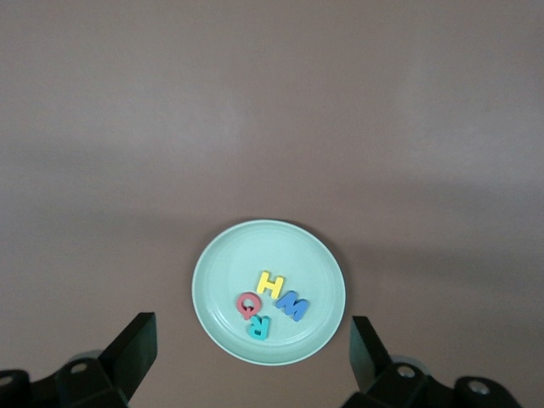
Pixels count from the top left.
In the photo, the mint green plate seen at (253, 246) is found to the left of the gripper.
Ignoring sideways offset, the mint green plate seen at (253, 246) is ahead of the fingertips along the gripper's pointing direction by 27.8cm.
